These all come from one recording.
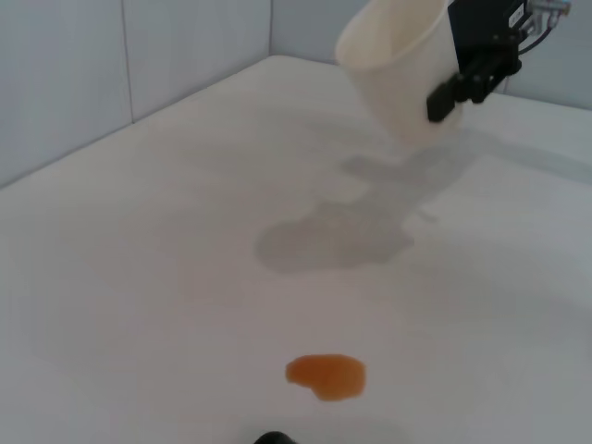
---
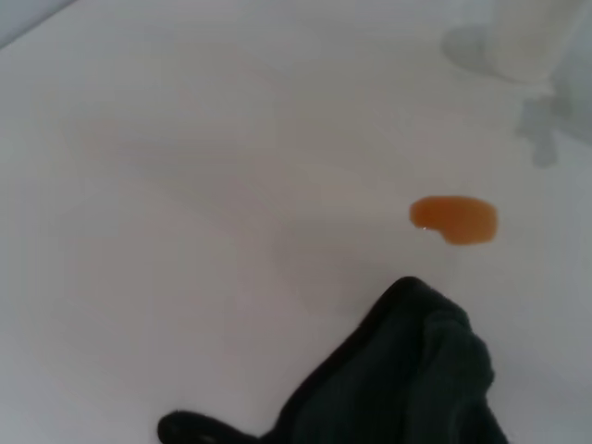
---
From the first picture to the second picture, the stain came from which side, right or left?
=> Left
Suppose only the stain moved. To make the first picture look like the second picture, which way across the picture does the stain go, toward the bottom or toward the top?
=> Toward the top
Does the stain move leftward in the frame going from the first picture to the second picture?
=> No
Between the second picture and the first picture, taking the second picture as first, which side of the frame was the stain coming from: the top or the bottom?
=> The top
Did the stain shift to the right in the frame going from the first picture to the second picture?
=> Yes
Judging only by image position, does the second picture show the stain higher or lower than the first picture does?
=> Higher
